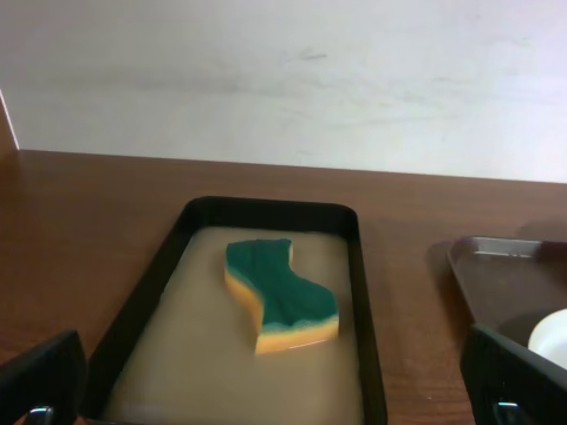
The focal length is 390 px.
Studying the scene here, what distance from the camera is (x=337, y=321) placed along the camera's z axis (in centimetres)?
30.1

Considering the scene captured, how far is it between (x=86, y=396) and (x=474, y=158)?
58.3cm

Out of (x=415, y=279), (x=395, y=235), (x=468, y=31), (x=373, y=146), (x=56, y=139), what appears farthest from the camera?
(x=56, y=139)

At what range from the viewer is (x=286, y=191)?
549mm

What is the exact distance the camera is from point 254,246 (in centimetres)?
37.0

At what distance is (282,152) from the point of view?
0.62 metres

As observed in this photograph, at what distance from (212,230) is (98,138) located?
343 millimetres

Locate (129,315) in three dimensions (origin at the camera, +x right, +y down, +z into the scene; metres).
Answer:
(-0.118, 0.079, 0.290)

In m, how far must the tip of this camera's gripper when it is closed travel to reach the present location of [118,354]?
0.22

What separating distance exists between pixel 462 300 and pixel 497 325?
35 millimetres

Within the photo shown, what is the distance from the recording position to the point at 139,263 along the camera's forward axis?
397 millimetres

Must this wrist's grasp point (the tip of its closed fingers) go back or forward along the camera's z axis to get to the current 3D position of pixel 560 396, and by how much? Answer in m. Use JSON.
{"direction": "back", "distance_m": 0.029}

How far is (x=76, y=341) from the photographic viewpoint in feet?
0.29

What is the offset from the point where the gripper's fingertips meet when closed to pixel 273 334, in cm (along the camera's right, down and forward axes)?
(-0.5, 6.0, 19.8)

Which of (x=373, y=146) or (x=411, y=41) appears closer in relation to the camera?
(x=411, y=41)

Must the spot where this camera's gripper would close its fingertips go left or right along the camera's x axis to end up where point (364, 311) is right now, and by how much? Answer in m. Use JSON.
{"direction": "right", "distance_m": 0.068}

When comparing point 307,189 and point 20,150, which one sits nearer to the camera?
point 307,189

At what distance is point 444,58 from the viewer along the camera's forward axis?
1.731 feet

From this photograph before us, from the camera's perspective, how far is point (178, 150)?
0.64 meters

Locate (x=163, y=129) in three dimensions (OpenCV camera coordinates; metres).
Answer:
(-0.196, -0.136, 0.623)

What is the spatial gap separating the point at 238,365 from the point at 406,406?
123 millimetres

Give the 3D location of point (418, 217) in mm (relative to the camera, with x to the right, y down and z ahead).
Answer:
(172, 7, 493)

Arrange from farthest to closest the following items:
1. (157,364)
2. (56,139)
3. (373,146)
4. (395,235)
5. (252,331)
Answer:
(56,139), (373,146), (395,235), (252,331), (157,364)

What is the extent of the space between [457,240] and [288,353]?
0.24 m

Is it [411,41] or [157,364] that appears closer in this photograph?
[157,364]

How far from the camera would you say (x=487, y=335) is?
0.288 feet

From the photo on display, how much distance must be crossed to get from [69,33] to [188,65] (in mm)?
187
